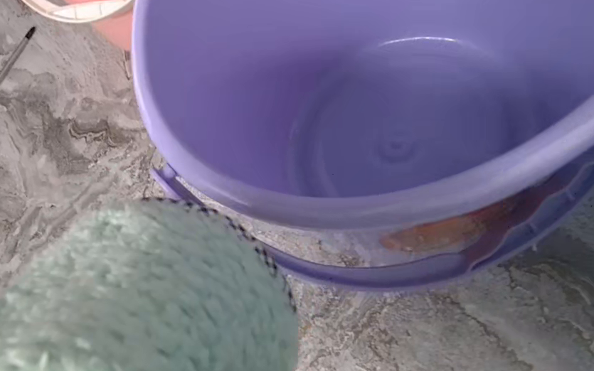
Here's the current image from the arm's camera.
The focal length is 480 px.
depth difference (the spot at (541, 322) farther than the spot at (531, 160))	15.1 cm.
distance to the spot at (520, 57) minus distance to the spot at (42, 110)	-20.2 cm.
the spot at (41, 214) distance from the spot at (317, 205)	38.8 cm.
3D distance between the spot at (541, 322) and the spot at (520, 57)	13.6 cm.
